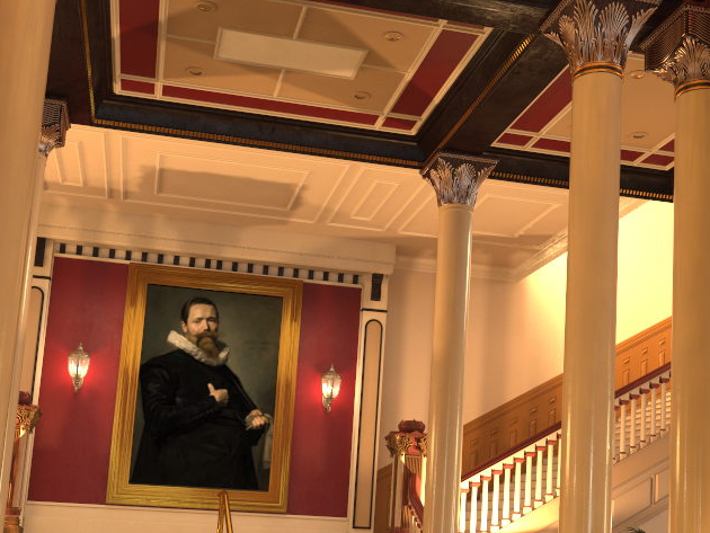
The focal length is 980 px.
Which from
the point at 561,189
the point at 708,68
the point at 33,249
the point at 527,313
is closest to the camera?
the point at 708,68

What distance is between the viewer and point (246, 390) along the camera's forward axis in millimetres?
14130

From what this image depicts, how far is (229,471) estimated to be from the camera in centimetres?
1378

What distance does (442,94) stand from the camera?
9.56m

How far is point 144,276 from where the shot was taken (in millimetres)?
14192

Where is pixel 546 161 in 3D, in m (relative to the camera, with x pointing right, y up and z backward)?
(2.08, 1.13, -10.93)

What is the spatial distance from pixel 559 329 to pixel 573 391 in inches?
367

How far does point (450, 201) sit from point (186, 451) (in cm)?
585

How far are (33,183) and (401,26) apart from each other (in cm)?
359

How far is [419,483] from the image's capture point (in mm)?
10560

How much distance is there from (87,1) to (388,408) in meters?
8.46

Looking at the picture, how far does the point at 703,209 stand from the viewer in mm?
7070

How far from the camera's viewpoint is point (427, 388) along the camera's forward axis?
49.2 feet

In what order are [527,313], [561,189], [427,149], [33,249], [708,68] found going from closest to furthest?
1. [708,68]
2. [33,249]
3. [427,149]
4. [561,189]
5. [527,313]

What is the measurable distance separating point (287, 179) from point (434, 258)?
380 cm

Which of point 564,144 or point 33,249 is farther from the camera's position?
point 564,144

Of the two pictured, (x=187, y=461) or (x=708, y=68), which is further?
(x=187, y=461)

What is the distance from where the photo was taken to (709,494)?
257 inches

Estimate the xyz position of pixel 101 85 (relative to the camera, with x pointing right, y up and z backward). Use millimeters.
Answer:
(-2434, 1712, -9661)

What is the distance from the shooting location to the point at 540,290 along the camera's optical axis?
15.8 m

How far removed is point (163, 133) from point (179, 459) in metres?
5.39

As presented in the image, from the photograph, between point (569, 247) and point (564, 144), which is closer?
point (569, 247)

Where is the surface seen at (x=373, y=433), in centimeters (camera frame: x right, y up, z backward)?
(32, -246, -1429)
